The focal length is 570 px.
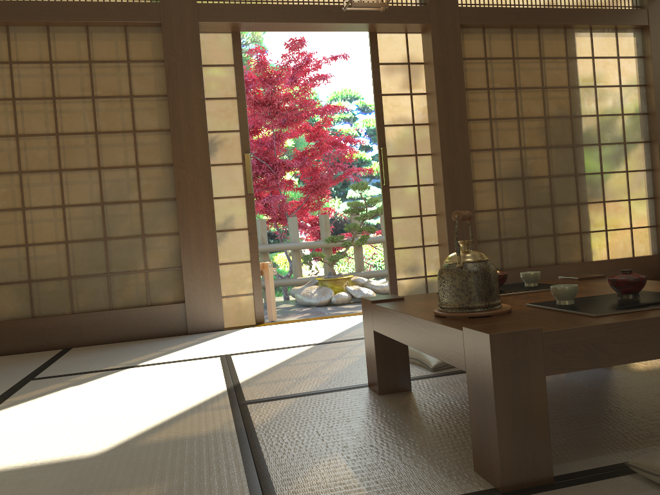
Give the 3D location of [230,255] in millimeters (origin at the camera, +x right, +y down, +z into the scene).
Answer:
(-756, 61, 4340)

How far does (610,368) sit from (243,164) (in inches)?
117

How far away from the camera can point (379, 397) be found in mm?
2073

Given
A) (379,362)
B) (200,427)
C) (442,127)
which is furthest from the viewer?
(442,127)

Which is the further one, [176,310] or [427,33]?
[427,33]

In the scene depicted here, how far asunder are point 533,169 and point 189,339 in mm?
3107

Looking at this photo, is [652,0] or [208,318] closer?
[208,318]

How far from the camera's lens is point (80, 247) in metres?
4.00

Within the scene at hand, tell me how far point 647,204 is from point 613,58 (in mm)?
1311

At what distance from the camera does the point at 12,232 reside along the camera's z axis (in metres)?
3.90

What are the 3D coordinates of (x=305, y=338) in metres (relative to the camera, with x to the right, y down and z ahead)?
(-0.15, 0.55, 3.49)

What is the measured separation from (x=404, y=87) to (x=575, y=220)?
6.08 feet

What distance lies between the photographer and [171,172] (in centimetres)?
414

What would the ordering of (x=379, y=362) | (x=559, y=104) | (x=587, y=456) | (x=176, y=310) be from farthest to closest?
1. (x=559, y=104)
2. (x=176, y=310)
3. (x=379, y=362)
4. (x=587, y=456)

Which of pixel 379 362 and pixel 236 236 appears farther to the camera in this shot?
pixel 236 236

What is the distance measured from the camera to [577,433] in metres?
1.56

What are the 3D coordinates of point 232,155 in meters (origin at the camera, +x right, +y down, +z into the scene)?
(-0.74, -0.70, 4.35)

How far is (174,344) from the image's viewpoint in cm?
366

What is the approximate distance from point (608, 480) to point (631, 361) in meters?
0.27

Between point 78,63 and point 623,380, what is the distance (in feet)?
12.6

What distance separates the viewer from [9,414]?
89.2 inches

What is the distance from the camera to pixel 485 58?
4.70 m

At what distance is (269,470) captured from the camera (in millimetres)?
1480
